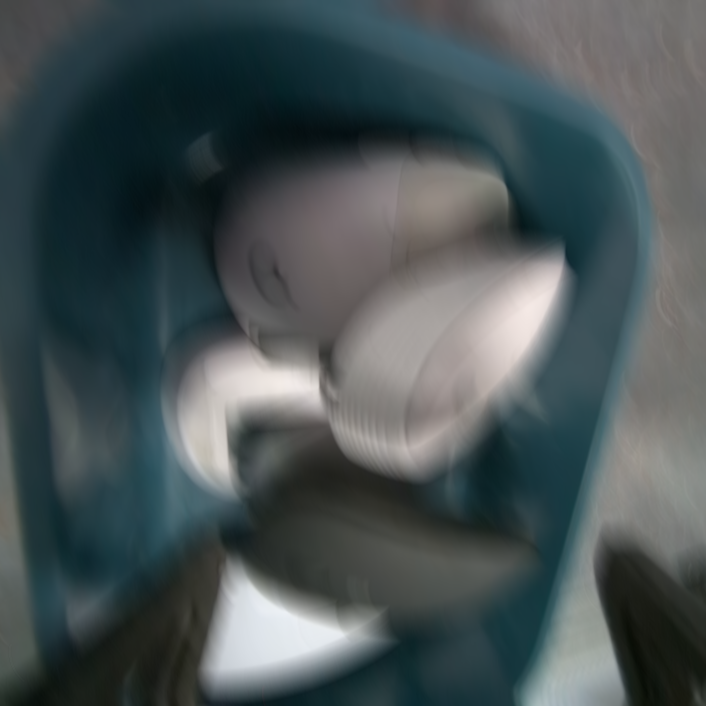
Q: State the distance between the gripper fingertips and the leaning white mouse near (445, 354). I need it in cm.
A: About 4.9 cm
